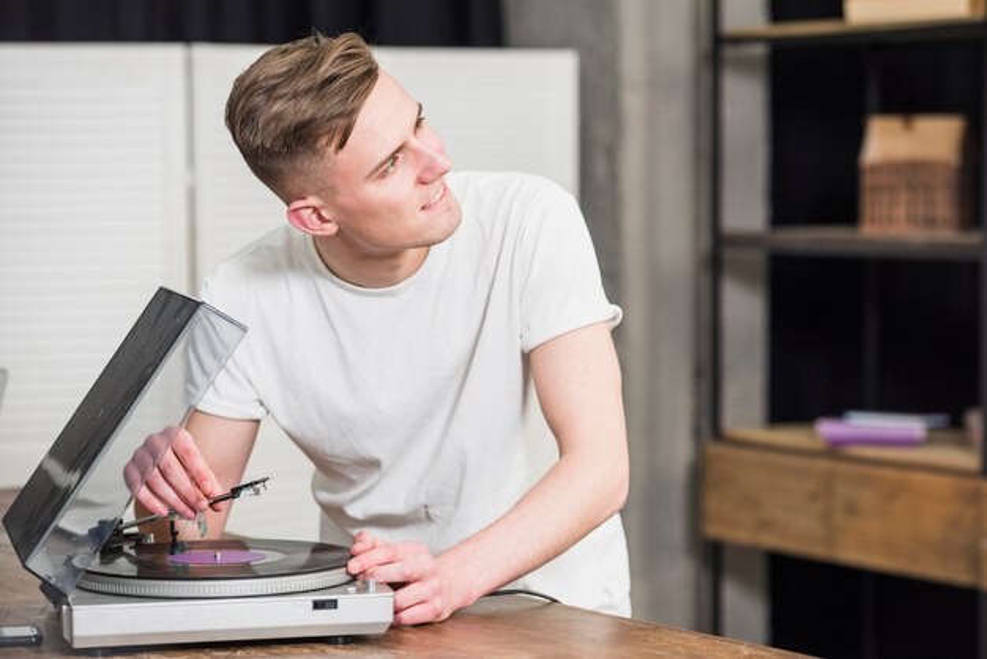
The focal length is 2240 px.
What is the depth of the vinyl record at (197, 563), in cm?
247.1
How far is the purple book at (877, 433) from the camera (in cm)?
504.4
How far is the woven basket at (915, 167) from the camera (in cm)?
499.0
